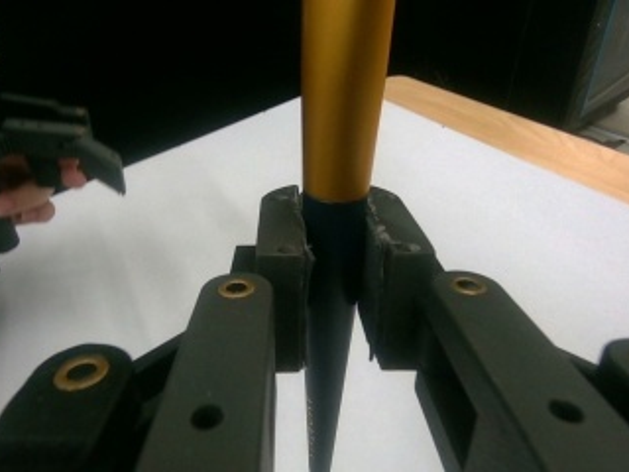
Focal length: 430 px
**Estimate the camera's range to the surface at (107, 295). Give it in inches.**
approx. 13.7in

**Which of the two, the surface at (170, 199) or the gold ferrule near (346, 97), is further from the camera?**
the surface at (170, 199)

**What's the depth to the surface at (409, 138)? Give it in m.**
approx. 0.469m

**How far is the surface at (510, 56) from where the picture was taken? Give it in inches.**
approx. 49.3in

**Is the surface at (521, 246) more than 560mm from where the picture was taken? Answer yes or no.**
no

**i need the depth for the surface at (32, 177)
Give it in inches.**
approx. 11.2in

